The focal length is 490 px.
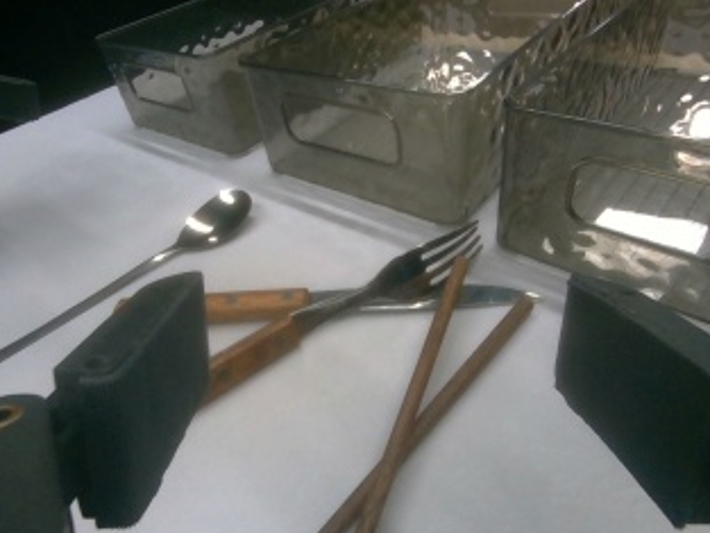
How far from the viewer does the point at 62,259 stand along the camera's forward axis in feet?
0.970

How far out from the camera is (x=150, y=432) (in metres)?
0.070

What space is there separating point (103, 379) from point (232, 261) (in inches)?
8.60

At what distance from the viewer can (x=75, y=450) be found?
0.060 m

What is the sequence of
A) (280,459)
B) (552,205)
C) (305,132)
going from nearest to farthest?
(280,459)
(552,205)
(305,132)

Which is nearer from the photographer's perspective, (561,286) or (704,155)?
(704,155)

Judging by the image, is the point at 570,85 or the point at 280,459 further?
the point at 570,85

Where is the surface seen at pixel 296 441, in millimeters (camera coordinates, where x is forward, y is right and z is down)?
(186, -23, 66)

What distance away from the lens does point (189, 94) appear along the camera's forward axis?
1.156 ft

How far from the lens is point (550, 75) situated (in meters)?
0.229

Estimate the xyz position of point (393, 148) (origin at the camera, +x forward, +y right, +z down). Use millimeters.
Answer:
(271, 21, -65)

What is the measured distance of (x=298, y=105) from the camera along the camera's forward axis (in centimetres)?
28.5

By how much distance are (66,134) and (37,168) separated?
0.063m

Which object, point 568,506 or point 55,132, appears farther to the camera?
point 55,132

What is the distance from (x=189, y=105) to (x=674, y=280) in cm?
32.3

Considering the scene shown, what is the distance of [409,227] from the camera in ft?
0.916

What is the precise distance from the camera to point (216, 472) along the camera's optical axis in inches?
7.08

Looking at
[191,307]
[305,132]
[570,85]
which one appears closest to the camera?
[191,307]

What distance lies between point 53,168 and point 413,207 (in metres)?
0.307

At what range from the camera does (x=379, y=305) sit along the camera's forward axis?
0.770ft

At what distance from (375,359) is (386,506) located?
2.44 inches

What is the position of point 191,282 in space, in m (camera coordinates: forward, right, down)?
(0.089, -0.030, 0.003)

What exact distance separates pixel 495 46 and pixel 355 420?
39.6cm
